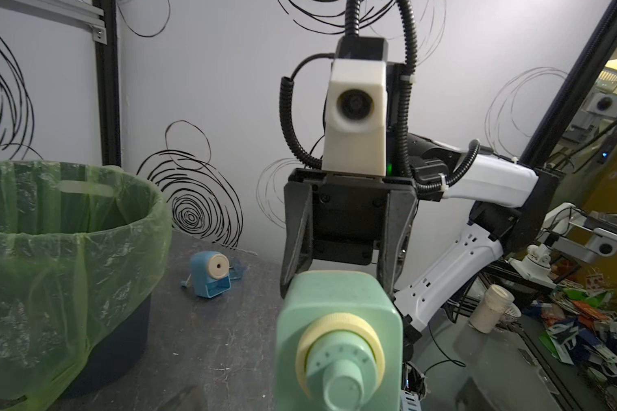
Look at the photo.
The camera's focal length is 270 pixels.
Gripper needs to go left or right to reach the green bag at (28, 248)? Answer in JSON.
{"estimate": "left"}

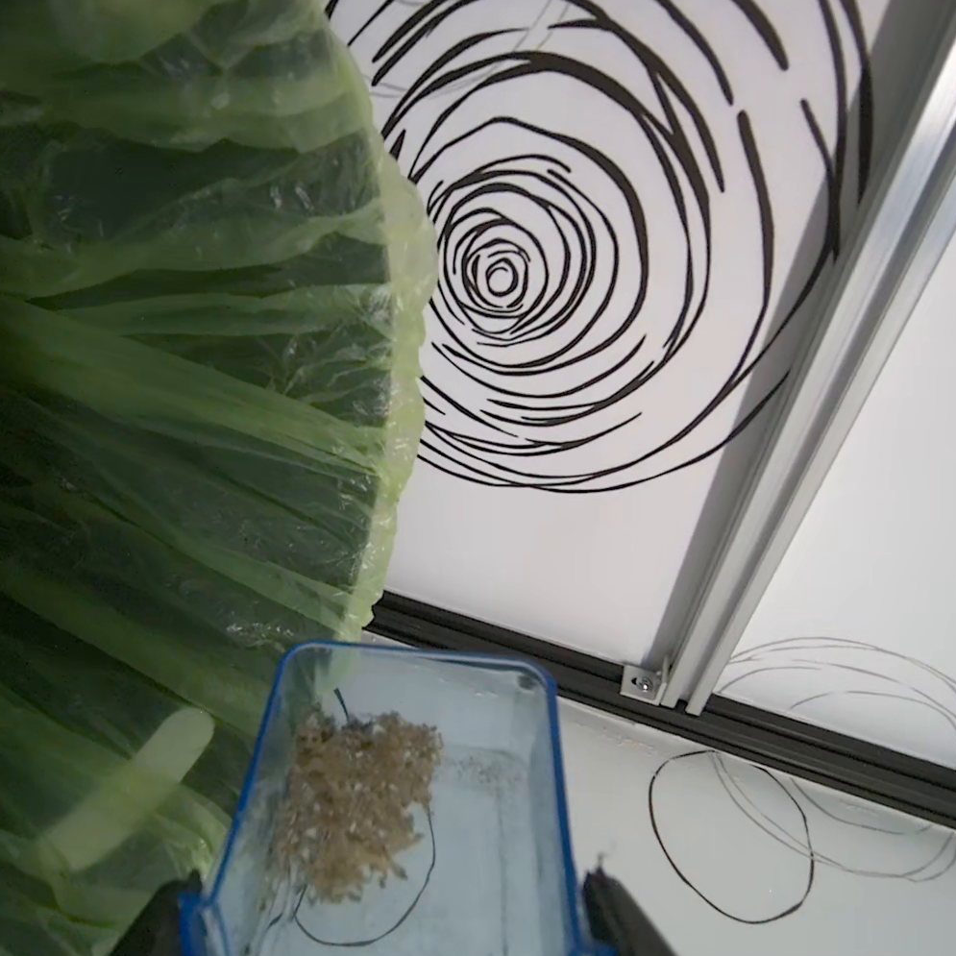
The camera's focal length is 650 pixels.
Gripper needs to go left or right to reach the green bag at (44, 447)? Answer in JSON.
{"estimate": "left"}

